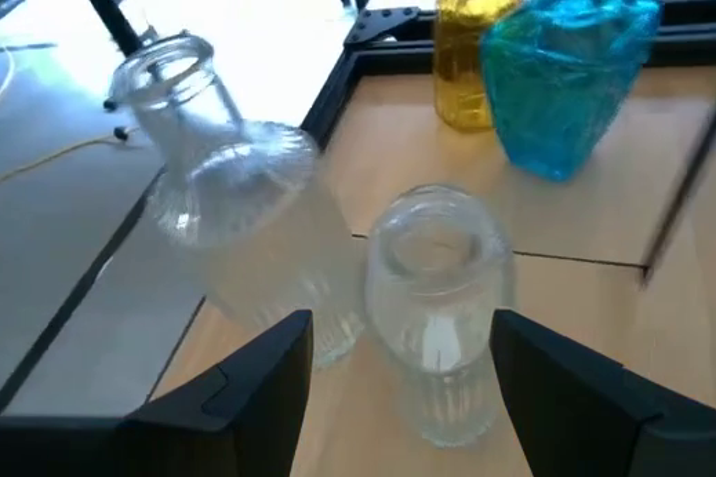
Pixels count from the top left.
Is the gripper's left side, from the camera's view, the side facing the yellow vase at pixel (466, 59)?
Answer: No.
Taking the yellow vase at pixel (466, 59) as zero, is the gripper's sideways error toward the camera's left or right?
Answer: Left.
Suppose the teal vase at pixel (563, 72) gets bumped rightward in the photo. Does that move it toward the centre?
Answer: No.
